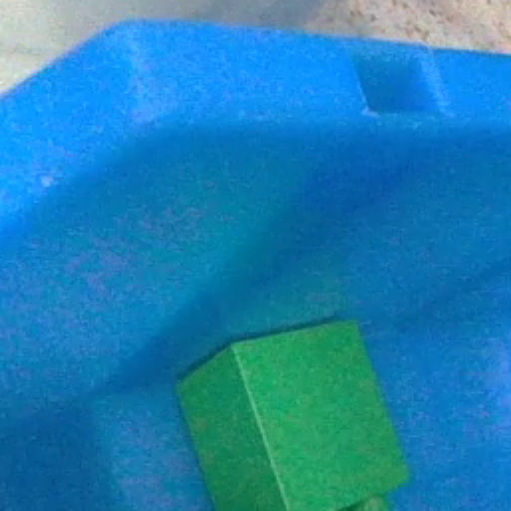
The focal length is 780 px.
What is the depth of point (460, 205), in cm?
12.3
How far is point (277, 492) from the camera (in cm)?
15.3
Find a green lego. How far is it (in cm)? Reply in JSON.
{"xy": [293, 434], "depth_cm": 15.6}
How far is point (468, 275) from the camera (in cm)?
17.7
